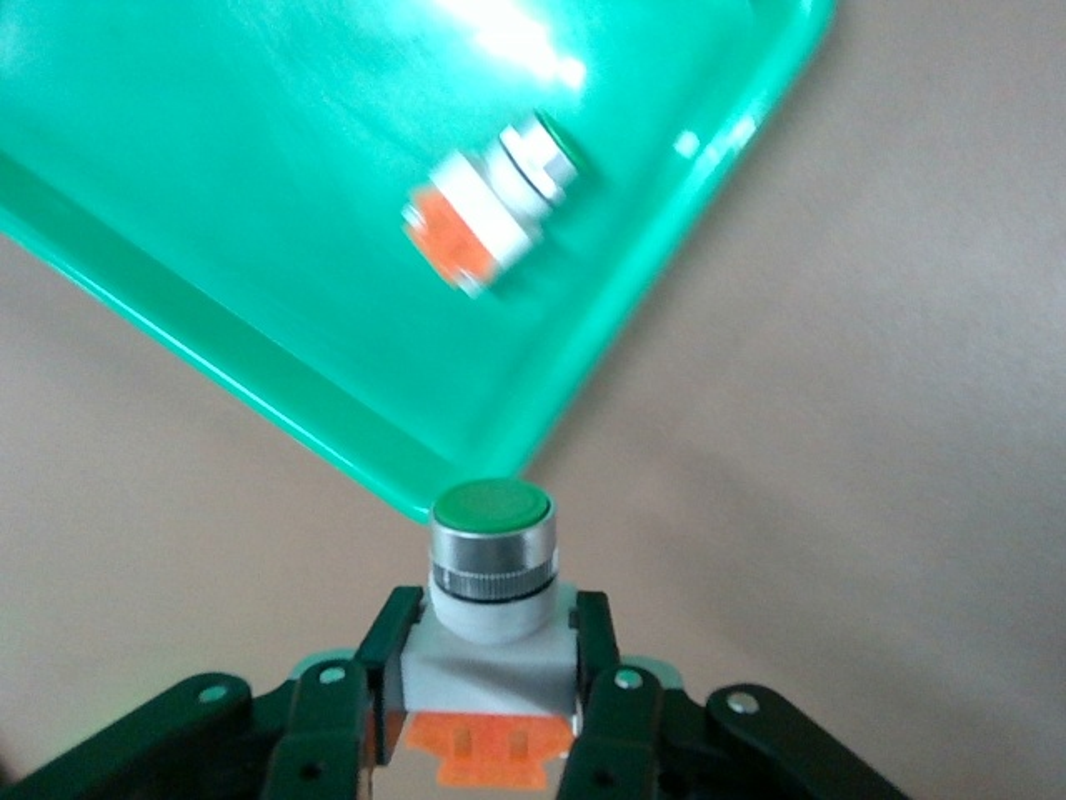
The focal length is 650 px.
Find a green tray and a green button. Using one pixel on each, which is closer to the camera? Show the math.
Green tray: pixel (212, 162), depth ≈ 27.1 cm
Green button: pixel (502, 504), depth ≈ 14.3 cm
Compare the depths: 14.3 < 27.1
Closer: green button
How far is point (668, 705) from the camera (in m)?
0.12
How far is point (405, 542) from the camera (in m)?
0.32
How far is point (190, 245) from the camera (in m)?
0.29
